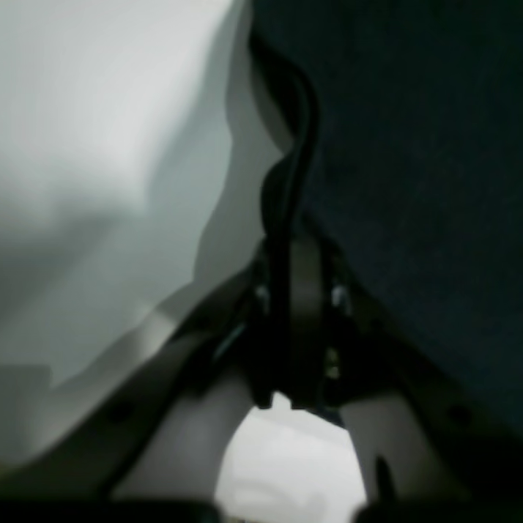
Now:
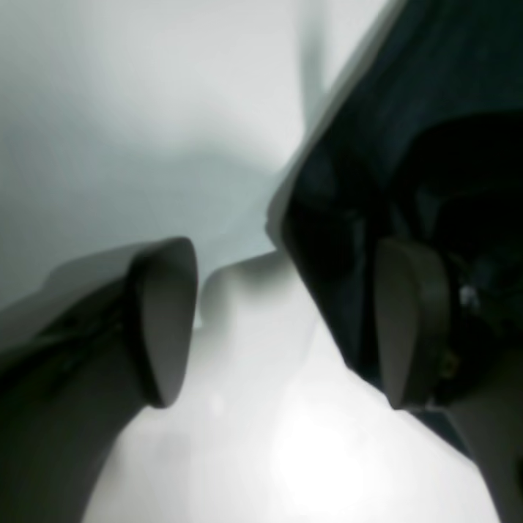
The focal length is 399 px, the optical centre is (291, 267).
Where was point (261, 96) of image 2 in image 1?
out of view
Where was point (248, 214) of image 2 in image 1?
[211, 31]
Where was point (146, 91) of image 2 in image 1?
out of view
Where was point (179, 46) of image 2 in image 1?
out of view
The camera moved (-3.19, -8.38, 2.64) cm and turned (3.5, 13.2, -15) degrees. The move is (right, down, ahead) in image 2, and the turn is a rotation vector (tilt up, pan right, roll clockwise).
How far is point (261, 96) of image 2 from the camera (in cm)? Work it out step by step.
In image 1: out of view, so can't triangulate
Depth by eye ≈ 14.2 cm
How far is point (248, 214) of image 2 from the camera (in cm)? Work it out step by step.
In image 1: (211, 31)
Lens distortion: small
Without the rotation = (211, 31) rotated by (-3.5, -13.2, 15) degrees = (179, 26)
Disparity in y = 26 − 214 = -188 px
Pixels from centre = 26 − 267 = -241 px
Depth = (focal length × move down − pixels from centre × move ahead) / disparity = (399 × (-8.38) − (-241) × 2.64) / (-188) = (-3343.62 − (-636.24)) / (-188) = -2707.38 / (-188) = 14.4 cm
